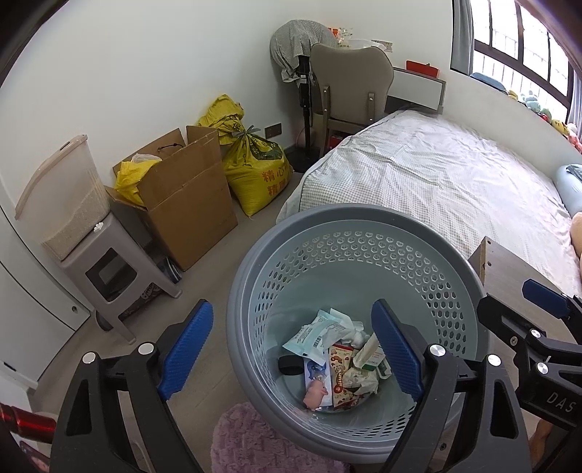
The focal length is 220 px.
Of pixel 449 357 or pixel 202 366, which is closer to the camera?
pixel 449 357

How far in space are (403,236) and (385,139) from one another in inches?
23.69

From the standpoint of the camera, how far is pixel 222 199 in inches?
39.43

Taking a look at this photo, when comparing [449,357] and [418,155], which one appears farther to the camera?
[418,155]

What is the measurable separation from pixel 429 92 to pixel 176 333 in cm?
145.2

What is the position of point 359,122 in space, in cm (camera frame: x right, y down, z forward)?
(38.0, -70.8, 107.7)

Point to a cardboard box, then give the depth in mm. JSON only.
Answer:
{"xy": [182, 193], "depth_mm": 776}

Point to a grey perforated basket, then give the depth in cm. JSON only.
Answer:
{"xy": [364, 226], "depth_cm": 26.8}

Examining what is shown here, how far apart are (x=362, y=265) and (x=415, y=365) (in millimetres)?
256

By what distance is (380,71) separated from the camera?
0.756 metres

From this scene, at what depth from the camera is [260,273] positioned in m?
0.210

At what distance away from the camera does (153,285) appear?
83.0 centimetres

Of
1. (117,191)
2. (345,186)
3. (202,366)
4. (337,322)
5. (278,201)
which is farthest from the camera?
(278,201)

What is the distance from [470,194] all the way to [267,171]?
0.953 metres

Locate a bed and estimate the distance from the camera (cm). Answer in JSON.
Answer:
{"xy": [437, 171], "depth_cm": 54.3}

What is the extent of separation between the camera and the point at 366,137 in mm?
699

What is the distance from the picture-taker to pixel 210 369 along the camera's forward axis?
713 millimetres

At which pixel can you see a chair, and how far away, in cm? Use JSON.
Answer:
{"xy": [349, 87], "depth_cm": 94.0}

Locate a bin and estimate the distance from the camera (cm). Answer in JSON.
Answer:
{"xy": [358, 279], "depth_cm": 32.9}

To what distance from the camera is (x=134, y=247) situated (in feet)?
2.172

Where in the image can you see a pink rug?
(255, 444)

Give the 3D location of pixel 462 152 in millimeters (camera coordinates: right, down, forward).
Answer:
(720, -403, 674)

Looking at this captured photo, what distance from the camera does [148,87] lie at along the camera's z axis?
64.2 centimetres
